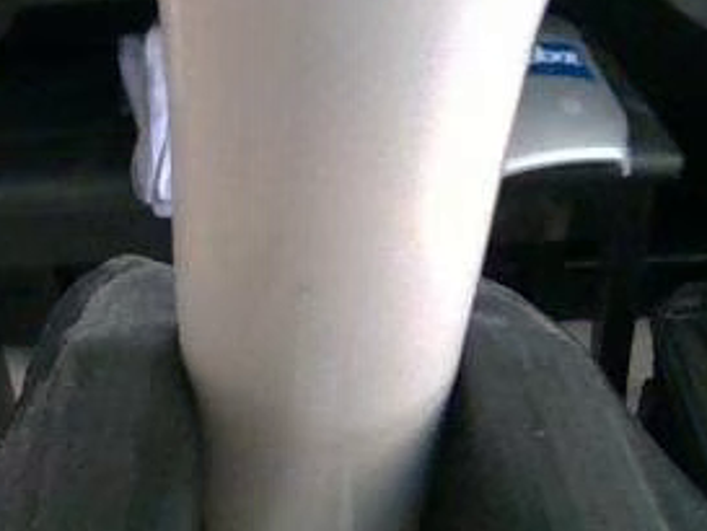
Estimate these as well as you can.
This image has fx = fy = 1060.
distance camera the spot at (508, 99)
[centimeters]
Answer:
6.5 cm.
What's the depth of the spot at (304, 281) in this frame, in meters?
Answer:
0.067 m.
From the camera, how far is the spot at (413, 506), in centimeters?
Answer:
8.4 cm.
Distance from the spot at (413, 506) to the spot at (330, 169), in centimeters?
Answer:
3.3 cm.
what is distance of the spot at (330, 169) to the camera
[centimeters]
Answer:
6.3 cm.
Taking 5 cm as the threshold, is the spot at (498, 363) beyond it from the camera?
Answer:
Yes.
